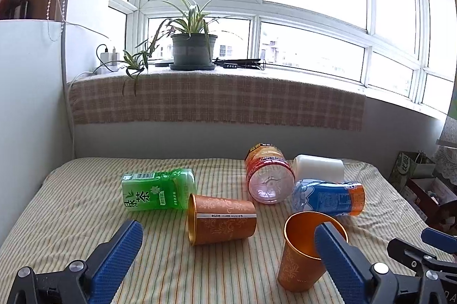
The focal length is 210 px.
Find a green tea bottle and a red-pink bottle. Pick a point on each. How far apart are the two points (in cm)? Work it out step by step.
Green tea bottle: pixel (156, 191), depth ≈ 30.6 cm
Red-pink bottle: pixel (269, 176), depth ≈ 34.5 cm
Gap across the image ≈ 17.6 cm
Depth gap = 34.5 - 30.6 = 3.9 cm
Total distance = sqrt(gap across the image^2 + depth gap^2) = sqrt(17.6^2 + 3.9^2) = 18.0 cm
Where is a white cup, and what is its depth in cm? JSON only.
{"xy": [319, 167], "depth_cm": 36.9}
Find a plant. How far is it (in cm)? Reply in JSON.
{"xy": [191, 45], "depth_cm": 54.7}
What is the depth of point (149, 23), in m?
1.026
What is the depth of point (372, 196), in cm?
39.1
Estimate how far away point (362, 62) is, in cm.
124.2
